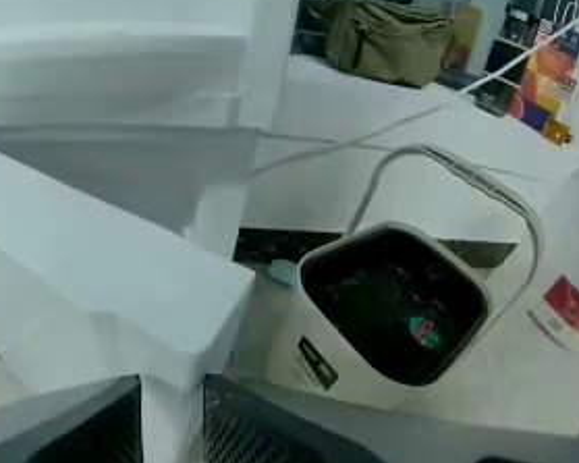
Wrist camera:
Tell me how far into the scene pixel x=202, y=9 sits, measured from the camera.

16.3 cm

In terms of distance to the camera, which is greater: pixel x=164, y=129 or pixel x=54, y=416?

pixel x=164, y=129

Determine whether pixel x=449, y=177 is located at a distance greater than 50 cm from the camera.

yes

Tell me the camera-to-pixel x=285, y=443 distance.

7.0 cm

